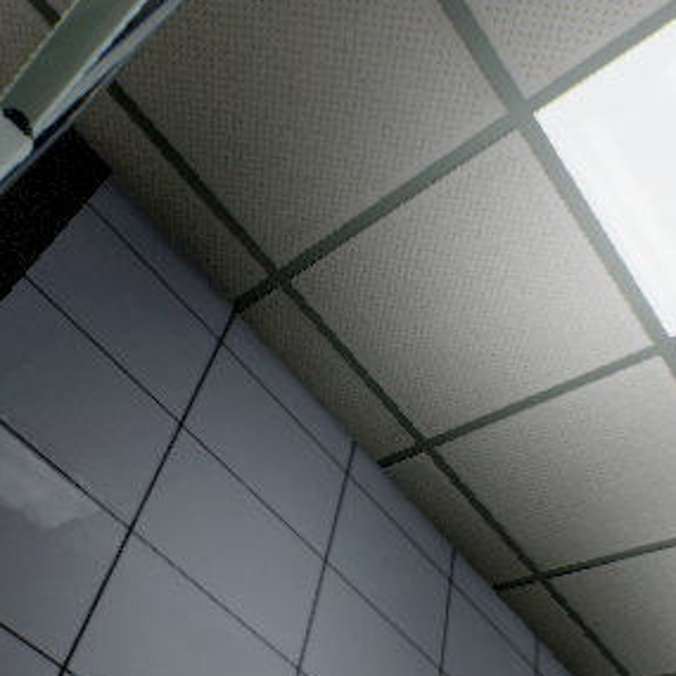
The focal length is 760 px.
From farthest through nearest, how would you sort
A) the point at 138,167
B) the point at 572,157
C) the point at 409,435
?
the point at 409,435 → the point at 138,167 → the point at 572,157

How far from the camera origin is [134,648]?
199cm

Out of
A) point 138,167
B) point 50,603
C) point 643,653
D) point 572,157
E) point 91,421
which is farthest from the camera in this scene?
point 643,653

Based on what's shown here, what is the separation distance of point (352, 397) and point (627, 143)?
136 centimetres

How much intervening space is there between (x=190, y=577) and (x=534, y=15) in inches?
75.0

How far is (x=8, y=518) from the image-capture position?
73.9 inches

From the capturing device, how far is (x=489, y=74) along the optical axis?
8.25 ft

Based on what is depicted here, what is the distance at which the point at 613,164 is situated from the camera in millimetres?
2590

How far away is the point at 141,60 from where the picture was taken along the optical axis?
2.63 metres

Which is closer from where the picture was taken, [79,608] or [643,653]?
[79,608]

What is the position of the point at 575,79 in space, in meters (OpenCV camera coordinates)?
(0.66, -0.71, 2.49)

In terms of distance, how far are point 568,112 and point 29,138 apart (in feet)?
5.59

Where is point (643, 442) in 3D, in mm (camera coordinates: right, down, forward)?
(1196, 447, 3166)

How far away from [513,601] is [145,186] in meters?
2.70

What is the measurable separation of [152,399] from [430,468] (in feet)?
4.74

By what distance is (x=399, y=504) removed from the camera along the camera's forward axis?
3502mm

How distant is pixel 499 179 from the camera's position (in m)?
2.67

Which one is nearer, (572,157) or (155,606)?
(155,606)

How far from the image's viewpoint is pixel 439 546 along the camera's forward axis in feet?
11.9

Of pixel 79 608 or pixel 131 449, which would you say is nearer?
pixel 79 608

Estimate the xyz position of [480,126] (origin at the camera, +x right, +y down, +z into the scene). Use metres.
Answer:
(0.42, -0.62, 2.59)

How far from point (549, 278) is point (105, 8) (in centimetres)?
196

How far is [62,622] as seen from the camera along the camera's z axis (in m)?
1.85
